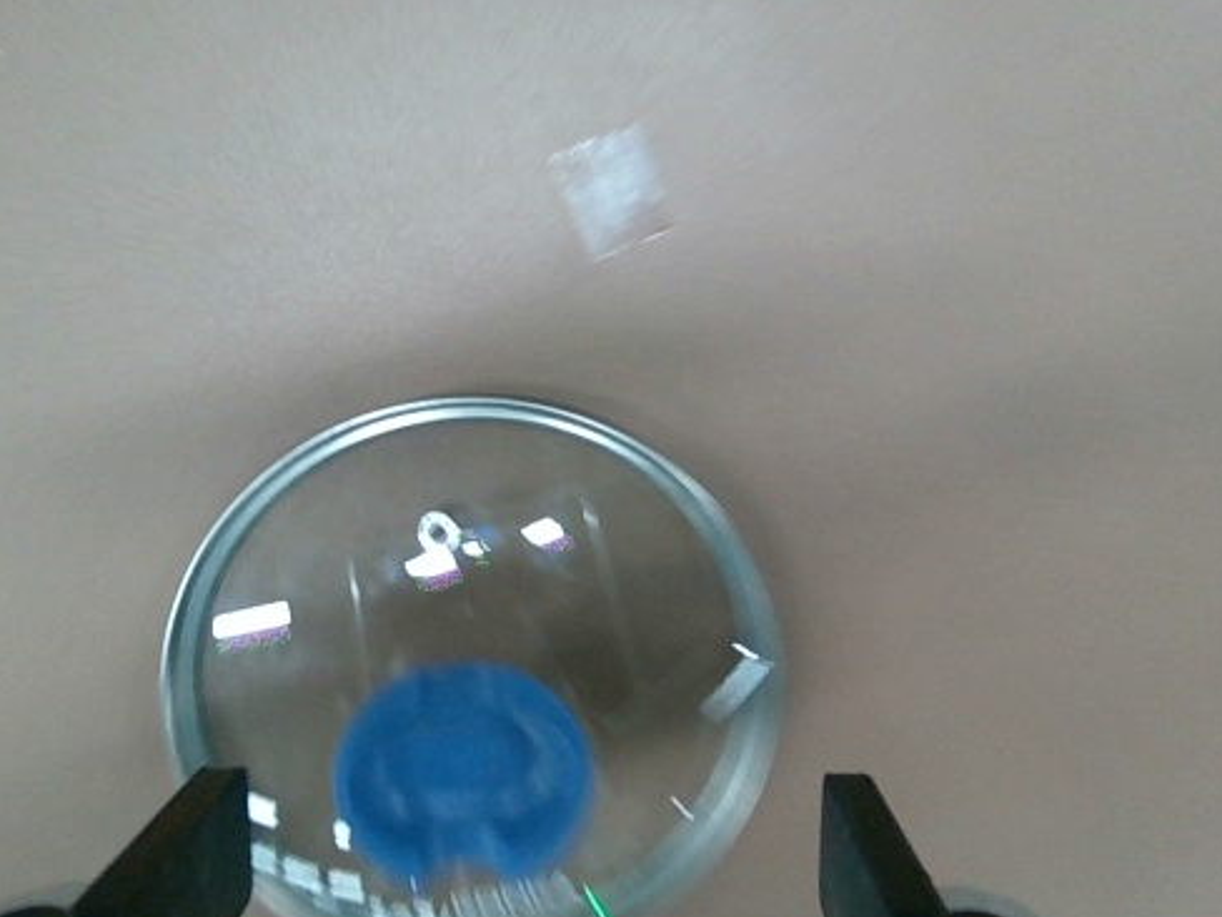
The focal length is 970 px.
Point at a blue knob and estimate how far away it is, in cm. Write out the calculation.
Pixel: (464, 770)
Edge pixels: (334, 776), (594, 769)
Apparent size = sqrt((594 - 334)^2 + (776 - 769)^2) = 260 px
Actual size: about 6.6 cm
Distance from the camera = focal length * actual size / apparent size = 970 * 6.6 / 260 = 24.6 cm
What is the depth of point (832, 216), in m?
0.261
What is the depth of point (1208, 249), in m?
0.273
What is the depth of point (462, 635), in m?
0.275
